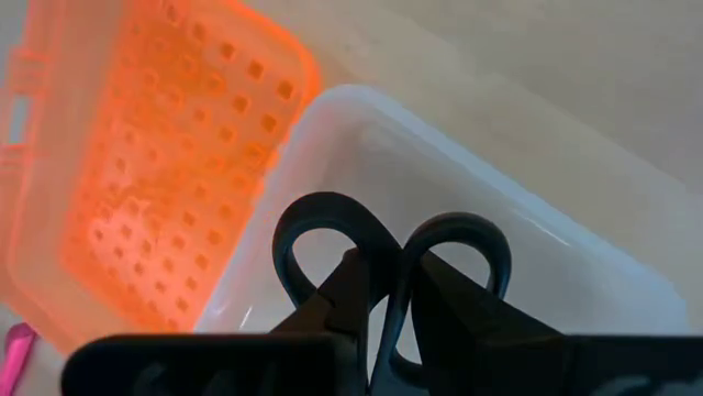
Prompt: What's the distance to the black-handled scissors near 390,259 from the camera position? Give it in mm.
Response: 100 millimetres or so.

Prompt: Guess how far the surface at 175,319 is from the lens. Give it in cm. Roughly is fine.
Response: About 20 centimetres from the camera.

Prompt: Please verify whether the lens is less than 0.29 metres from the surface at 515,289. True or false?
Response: True.

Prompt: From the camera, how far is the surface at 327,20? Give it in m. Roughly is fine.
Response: Roughly 0.14 metres.

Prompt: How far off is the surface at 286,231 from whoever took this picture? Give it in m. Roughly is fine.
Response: It's 0.11 metres away.

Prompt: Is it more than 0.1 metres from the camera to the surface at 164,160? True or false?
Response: True.

